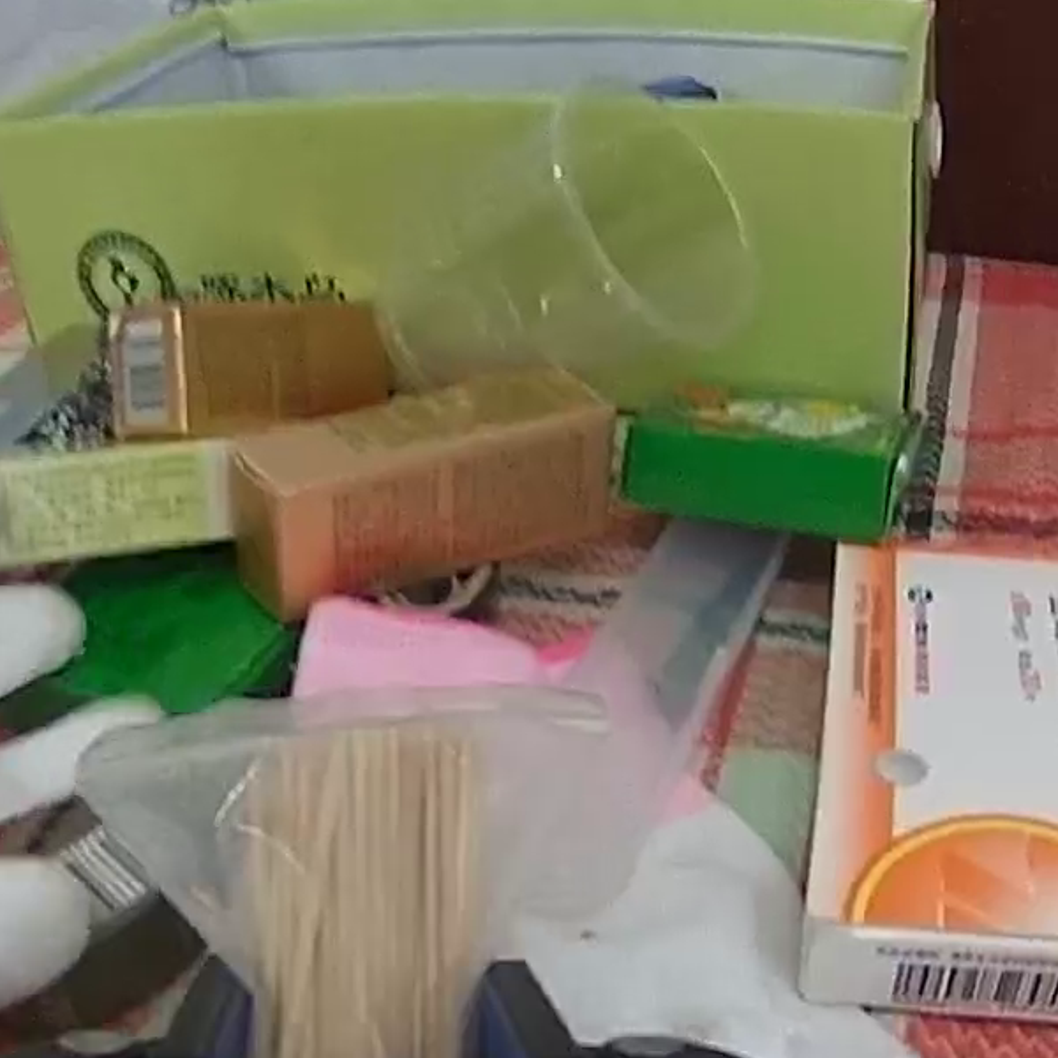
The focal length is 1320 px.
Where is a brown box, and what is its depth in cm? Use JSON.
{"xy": [420, 485], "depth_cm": 25.9}
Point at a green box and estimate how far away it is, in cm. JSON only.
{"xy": [244, 152], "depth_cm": 33.8}
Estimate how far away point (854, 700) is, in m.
0.227
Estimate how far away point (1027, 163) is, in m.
0.396
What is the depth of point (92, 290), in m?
0.392
